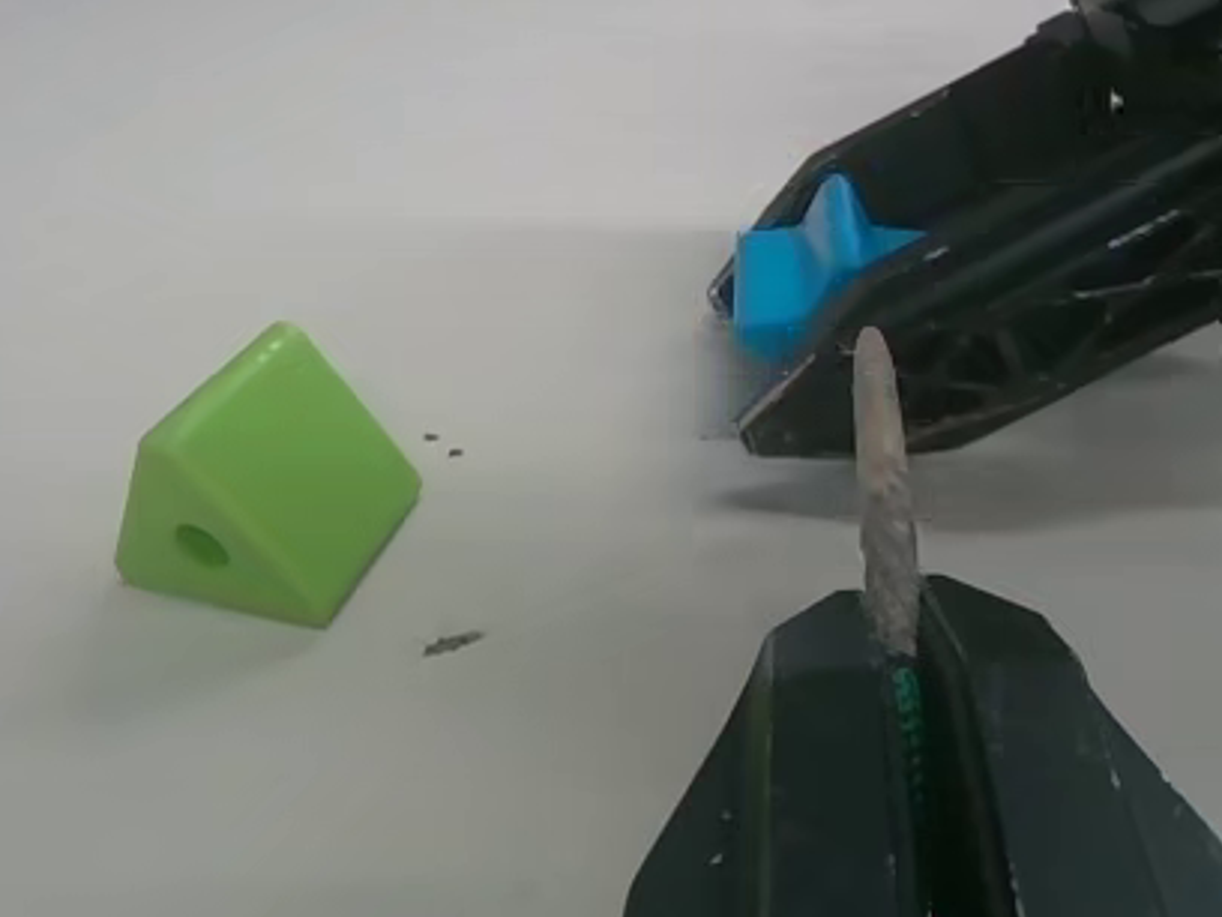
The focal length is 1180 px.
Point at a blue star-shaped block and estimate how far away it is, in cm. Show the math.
Location: (792, 271)
Endpoints: (735, 323), (860, 207)
Apparent size = sqrt((860 - 735)^2 + (323 - 207)^2) = 171 px
Real size ≈ 2.6 cm
Distance from the camera = focal length * real size / apparent size = 1180 * 2.6 / 171 = 17.9 cm
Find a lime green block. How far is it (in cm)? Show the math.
Location: (271, 486)
Endpoints: (164, 591), (367, 414)
Apparent size = sqrt((367 - 164)^2 + (591 - 414)^2) = 269 px
Real size ≈ 3.6 cm
Distance from the camera = focal length * real size / apparent size = 1180 * 3.6 / 269 = 15.8 cm
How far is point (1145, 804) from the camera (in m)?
0.069
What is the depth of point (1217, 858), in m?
0.067
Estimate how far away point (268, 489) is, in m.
0.150
